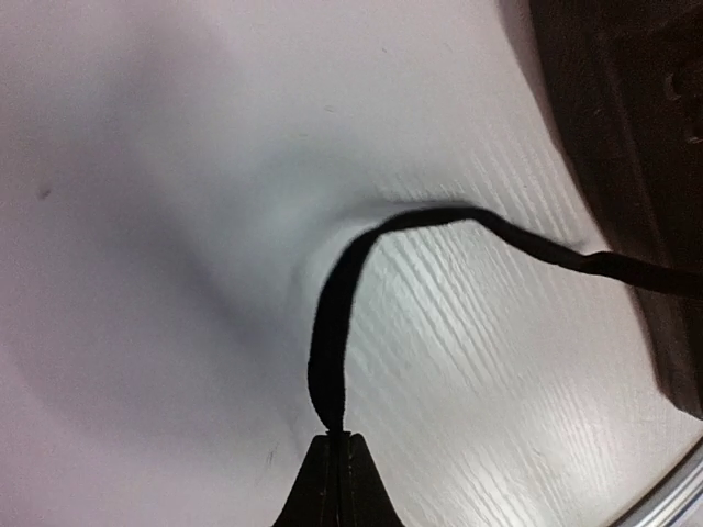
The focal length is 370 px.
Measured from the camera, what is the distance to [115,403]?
0.117 meters

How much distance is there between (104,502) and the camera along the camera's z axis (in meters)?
0.125

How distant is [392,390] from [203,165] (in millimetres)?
98

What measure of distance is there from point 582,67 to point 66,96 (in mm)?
189

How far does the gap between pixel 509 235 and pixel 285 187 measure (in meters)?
0.077

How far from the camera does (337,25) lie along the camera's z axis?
0.336 ft

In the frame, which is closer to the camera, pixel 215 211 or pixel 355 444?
pixel 355 444

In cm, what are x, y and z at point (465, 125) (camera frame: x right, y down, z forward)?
(4.0, -4.3, 11.2)

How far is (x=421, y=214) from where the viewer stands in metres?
0.116

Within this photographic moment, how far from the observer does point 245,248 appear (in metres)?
0.112

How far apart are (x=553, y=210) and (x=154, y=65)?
0.477 feet

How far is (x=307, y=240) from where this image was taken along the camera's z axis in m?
0.114

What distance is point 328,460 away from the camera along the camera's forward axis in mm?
76

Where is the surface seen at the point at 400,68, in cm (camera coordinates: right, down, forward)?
(1.8, -5.9, 10.7)

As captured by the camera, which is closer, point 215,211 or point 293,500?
point 293,500

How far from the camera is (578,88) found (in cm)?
11.3

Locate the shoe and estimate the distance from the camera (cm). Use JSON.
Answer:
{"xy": [637, 143], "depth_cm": 11.4}

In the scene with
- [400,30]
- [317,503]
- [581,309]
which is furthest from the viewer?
[581,309]
